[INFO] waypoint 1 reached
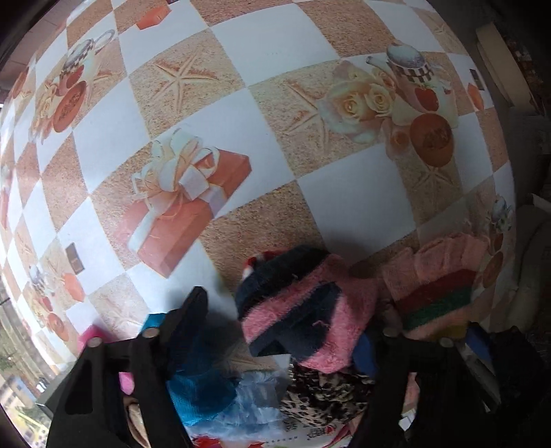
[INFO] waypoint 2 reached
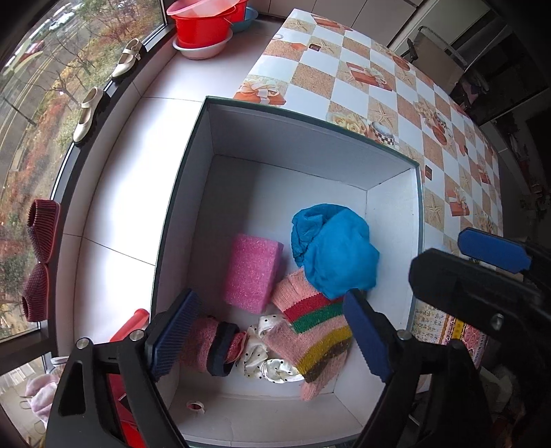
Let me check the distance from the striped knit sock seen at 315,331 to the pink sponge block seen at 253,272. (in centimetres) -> 8.0 centimeters
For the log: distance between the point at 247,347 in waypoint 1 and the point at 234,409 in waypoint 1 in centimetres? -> 5.7 centimeters
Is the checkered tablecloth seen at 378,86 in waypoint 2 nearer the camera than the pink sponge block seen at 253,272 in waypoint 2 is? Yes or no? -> no
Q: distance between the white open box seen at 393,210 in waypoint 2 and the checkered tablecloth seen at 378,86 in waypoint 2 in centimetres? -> 27.5 centimeters
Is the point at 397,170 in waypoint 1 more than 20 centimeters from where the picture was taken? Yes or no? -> no
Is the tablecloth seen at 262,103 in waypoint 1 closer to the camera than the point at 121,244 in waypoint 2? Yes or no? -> yes
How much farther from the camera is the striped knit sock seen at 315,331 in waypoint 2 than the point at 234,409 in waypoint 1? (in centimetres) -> 5.5 centimeters
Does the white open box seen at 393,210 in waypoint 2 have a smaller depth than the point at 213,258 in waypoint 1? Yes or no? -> no
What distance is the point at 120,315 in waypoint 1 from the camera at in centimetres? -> 13.1 centimeters
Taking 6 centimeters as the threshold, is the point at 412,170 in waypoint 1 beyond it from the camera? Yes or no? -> yes
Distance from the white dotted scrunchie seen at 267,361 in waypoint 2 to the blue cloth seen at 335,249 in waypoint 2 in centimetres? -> 13.0 centimeters
